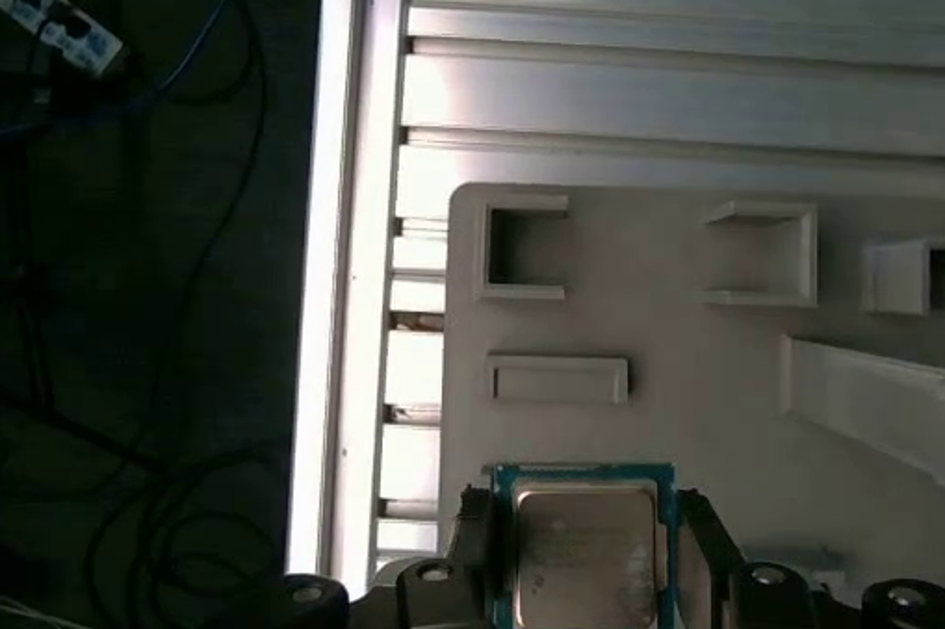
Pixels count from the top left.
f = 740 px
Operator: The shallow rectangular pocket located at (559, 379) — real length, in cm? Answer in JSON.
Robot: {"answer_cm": 5.6}
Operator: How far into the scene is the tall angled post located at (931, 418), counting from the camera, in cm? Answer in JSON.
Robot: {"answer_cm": 18.7}
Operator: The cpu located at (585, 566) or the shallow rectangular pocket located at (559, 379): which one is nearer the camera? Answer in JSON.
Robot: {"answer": "cpu"}
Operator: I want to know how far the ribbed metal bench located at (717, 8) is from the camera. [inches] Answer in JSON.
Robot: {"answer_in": 12.7}
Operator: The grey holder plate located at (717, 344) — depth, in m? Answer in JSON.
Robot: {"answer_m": 0.309}
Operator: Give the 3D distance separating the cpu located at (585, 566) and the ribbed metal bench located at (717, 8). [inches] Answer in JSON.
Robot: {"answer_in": 10.0}
